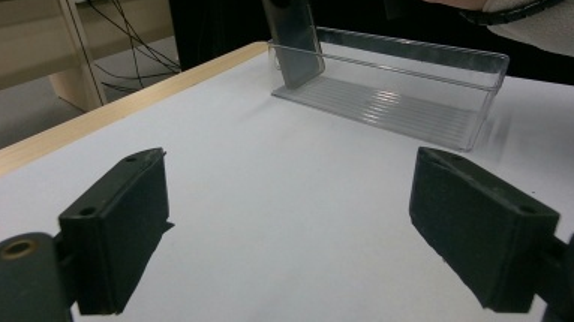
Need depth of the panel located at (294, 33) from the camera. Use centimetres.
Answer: Roughly 41.9 centimetres.
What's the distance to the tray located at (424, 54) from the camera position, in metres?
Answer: Roughly 0.380 metres.
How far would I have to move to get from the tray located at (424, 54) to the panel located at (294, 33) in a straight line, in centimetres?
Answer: Roughly 15.9 centimetres.
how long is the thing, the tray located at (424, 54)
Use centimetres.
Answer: Roughly 24.4 centimetres.
